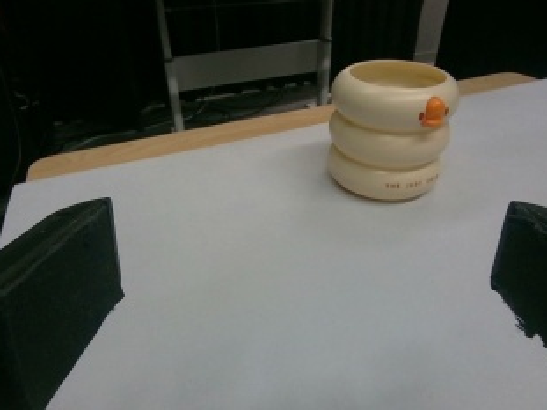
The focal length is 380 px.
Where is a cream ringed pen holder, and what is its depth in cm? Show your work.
Location: (394, 95)
Edge pixels: (329, 126), (448, 133)
Size in the image = √((448 − 329)² + (133 − 126)²) = 119 px
Real size ≈ 9.6 cm
Depth = focal length × real size / size in the image = 380 × 9.6 / 119 = 30.7 cm
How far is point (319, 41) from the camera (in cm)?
179.2
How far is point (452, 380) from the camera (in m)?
0.200
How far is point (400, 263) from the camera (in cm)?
27.2
